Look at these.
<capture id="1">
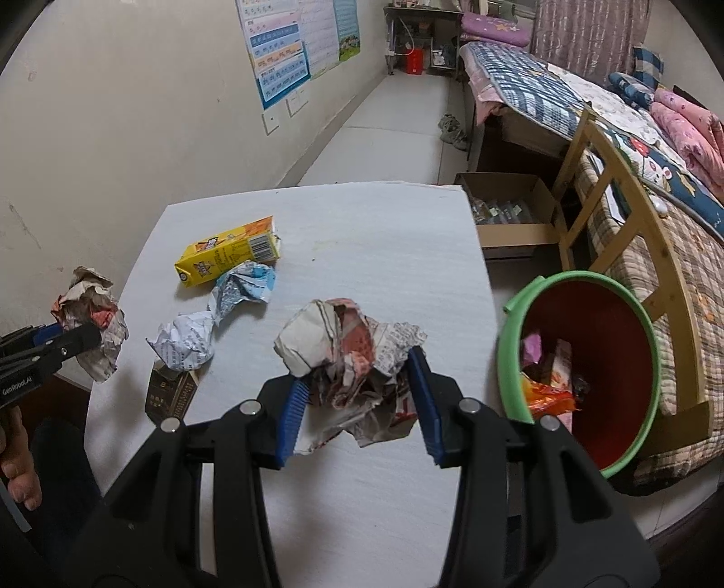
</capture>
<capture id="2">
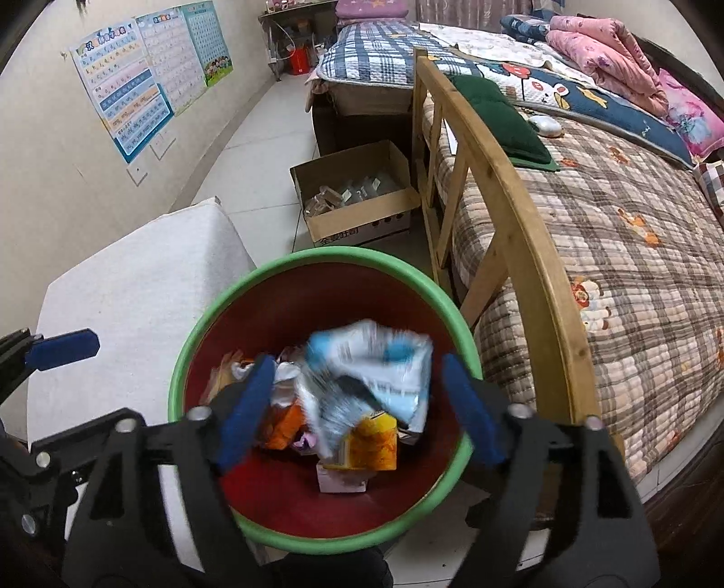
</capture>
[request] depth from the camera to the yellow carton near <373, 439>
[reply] 21.8 cm
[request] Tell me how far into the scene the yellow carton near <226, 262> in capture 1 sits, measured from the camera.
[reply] 29.5 cm
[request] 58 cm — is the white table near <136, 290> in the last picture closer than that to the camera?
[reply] Yes
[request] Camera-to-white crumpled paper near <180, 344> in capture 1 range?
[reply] 22.4 cm
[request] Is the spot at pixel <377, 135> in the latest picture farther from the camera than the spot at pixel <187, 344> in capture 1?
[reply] Yes
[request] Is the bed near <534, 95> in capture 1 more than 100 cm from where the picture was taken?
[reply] No
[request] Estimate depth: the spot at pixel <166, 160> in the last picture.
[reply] 90.5 cm
